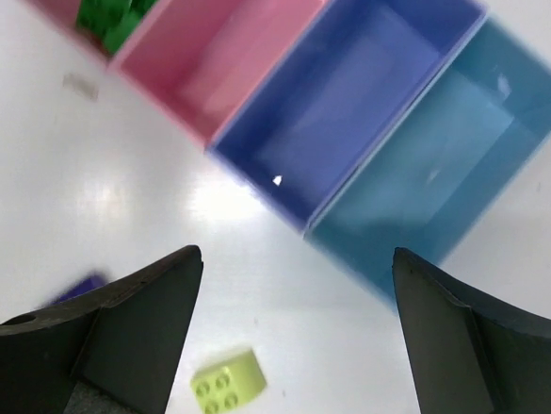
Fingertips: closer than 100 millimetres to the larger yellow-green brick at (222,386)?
no
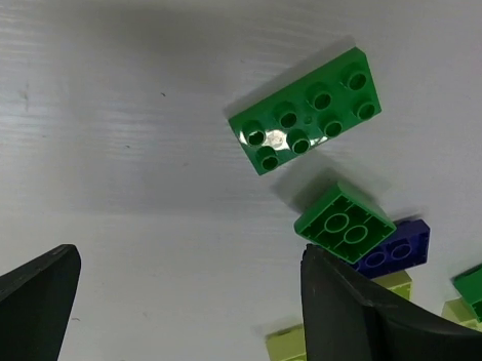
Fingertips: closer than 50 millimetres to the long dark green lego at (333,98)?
no
